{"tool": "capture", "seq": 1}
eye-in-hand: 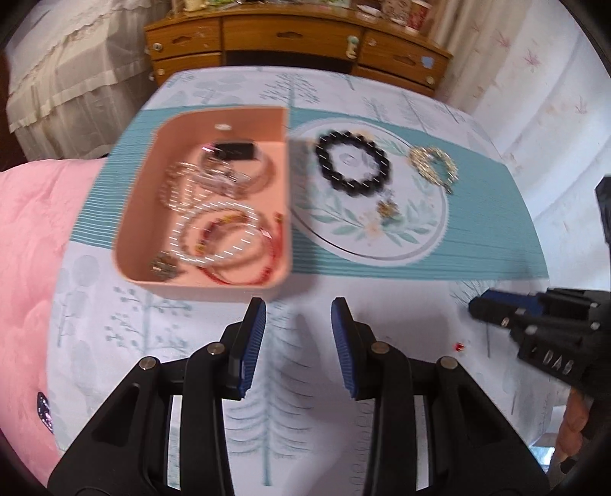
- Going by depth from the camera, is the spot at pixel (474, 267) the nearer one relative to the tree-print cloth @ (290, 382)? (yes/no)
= no
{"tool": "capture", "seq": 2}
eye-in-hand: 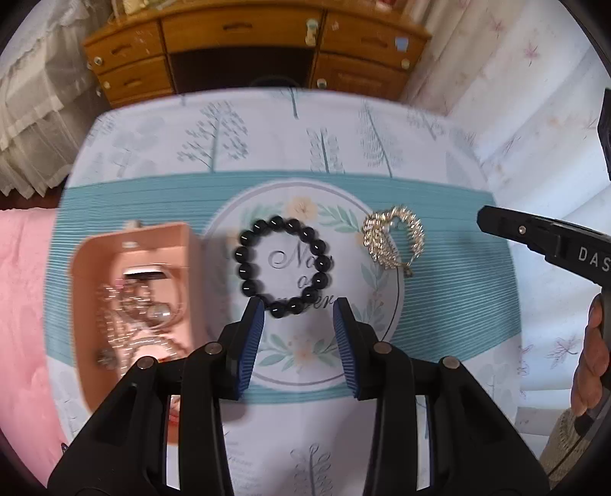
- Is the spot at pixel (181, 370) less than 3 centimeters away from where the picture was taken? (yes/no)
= no
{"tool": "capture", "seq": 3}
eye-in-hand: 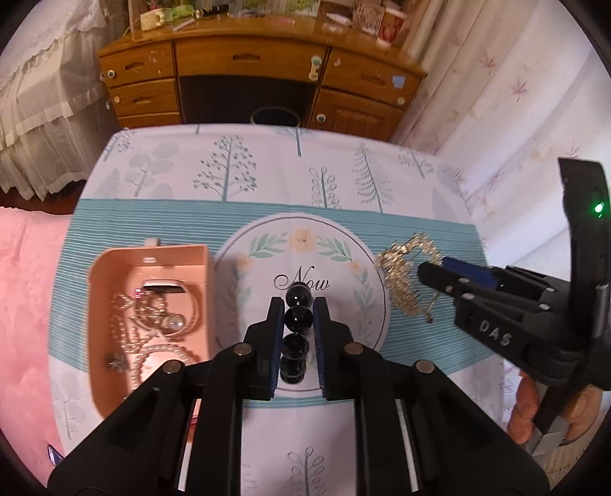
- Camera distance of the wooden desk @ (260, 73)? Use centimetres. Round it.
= 68
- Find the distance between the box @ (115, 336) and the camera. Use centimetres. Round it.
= 19
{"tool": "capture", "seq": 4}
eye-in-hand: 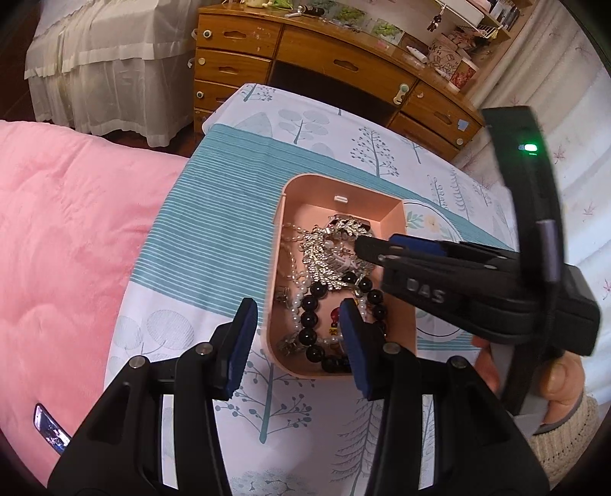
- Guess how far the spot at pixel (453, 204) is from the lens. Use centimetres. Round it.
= 41
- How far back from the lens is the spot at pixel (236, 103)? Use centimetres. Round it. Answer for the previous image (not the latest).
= 79
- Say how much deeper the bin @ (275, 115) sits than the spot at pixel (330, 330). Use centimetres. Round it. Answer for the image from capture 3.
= 76
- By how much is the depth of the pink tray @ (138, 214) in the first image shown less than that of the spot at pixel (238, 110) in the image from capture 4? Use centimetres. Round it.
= 16
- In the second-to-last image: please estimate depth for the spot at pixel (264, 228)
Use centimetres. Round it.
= 30
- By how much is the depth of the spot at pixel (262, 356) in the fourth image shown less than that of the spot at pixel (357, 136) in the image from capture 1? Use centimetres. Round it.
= 9
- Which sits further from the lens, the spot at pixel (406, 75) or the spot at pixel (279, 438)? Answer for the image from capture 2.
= spot at pixel (406, 75)
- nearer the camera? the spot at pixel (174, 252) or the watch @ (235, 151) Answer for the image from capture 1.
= spot at pixel (174, 252)
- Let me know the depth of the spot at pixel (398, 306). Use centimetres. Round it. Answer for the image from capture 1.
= 20
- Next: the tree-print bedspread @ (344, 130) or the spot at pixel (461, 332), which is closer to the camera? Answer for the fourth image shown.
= spot at pixel (461, 332)
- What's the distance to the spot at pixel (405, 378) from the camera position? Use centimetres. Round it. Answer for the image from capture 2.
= 6
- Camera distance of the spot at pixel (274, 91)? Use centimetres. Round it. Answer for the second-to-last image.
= 76
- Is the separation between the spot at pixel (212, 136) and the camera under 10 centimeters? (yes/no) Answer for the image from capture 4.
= no
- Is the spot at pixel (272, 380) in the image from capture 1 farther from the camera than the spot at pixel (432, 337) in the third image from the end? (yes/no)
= no
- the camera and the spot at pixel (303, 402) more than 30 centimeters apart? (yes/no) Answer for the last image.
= no
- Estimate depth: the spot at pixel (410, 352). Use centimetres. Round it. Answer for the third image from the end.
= 22
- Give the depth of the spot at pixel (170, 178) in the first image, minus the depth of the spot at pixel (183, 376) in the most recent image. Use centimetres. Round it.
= 17
